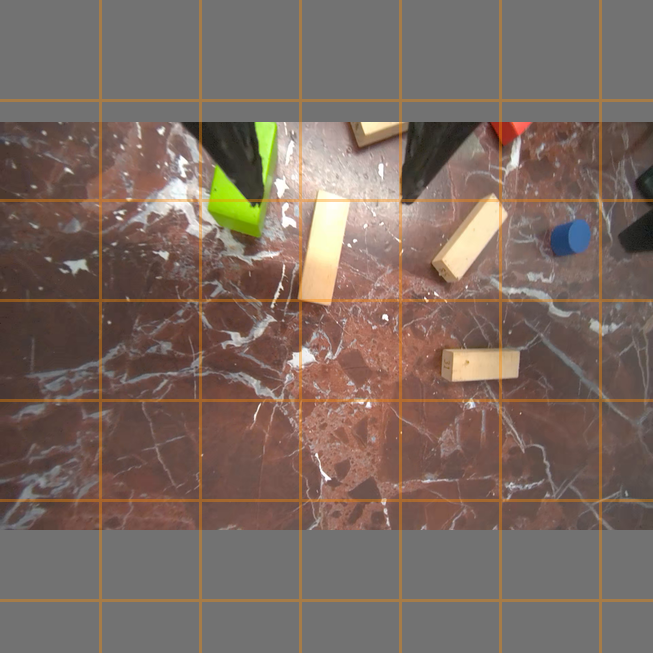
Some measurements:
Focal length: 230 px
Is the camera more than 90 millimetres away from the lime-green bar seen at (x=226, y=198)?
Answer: yes
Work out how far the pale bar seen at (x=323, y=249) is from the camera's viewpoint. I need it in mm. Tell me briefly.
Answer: Close to 169 millimetres.
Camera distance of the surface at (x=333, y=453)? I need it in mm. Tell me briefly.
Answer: The depth is 199 millimetres.
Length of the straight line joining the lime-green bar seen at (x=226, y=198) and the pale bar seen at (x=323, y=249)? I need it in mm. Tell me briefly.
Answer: 67 millimetres
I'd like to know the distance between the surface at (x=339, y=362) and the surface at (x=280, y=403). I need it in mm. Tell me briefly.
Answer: Roughly 57 millimetres.
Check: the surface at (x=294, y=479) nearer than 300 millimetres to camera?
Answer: yes
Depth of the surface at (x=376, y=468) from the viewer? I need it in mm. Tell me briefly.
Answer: Maybe 209 millimetres.
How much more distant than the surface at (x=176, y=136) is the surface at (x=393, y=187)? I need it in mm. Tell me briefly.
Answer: By about 38 millimetres.
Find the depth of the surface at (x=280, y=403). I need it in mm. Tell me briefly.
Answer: Depth: 185 millimetres.
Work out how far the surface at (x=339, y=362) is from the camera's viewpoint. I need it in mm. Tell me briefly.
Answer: 194 millimetres.
